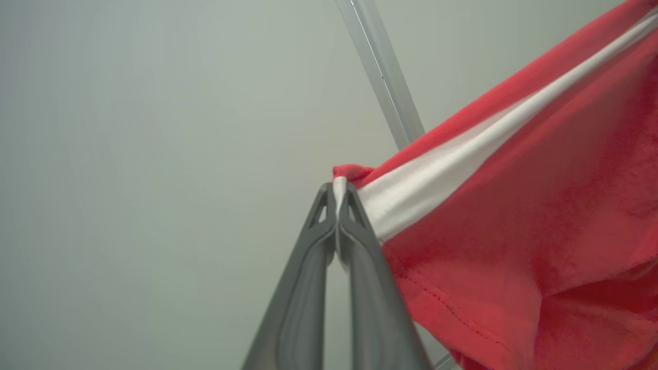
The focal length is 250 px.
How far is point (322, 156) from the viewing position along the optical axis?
0.501 m

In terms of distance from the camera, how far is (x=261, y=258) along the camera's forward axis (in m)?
0.493

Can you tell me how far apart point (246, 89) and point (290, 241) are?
0.989 feet

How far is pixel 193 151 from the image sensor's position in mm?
440

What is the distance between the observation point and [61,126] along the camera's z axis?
1.258 ft

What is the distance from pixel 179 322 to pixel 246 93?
17.76 inches

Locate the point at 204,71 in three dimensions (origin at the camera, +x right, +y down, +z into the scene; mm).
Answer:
(-218, -184, 431)

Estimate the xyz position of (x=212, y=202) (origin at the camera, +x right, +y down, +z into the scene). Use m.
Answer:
(-0.215, 0.047, 0.458)

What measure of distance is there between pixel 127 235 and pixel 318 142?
381 mm

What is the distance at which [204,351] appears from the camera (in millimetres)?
483

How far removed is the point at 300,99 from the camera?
47.9 cm

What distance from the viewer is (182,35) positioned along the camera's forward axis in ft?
1.359

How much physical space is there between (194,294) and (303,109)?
41.0 cm

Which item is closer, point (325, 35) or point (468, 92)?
point (325, 35)

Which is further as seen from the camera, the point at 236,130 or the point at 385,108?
the point at 385,108

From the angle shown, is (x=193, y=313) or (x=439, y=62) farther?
(x=439, y=62)

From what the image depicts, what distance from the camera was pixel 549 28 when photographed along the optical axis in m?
0.599

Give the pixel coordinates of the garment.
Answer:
(513, 220)
